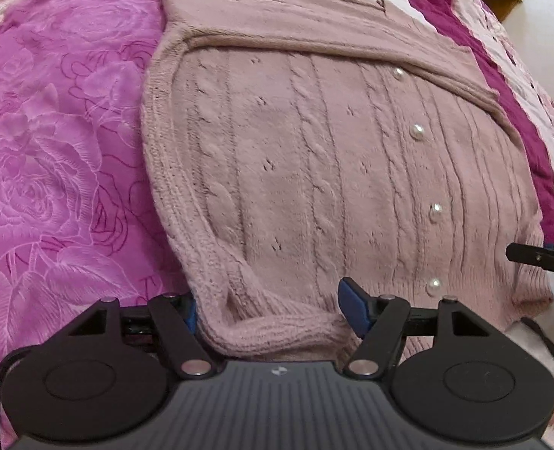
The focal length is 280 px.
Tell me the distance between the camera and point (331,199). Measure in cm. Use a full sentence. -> In camera coordinates, point (331,199) has a depth of 17.9 cm.
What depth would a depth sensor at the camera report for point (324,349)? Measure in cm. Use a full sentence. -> The camera's distance to point (324,349) comes out to 13.7 cm.
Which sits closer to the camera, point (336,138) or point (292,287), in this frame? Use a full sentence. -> Comparing point (336,138) and point (292,287), the smaller distance from the camera belongs to point (292,287).
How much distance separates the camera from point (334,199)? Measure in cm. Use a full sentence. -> Measured from the camera, point (334,199) is 17.9 cm away.
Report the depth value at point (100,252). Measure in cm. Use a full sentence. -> The z-distance from the camera to point (100,252) is 13.2 cm.
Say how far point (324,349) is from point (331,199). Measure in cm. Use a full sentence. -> Between point (324,349) and point (331,199), the distance is 9.2 cm.
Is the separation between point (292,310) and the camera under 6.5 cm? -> No
